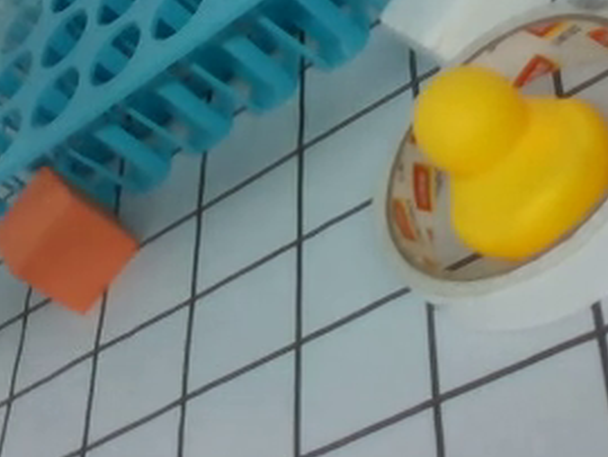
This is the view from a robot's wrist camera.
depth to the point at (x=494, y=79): 35 centimeters
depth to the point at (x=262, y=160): 46 centimeters
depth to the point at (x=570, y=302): 34 centimeters
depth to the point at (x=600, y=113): 36 centimeters
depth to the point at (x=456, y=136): 34 centimeters
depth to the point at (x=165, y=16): 46 centimeters
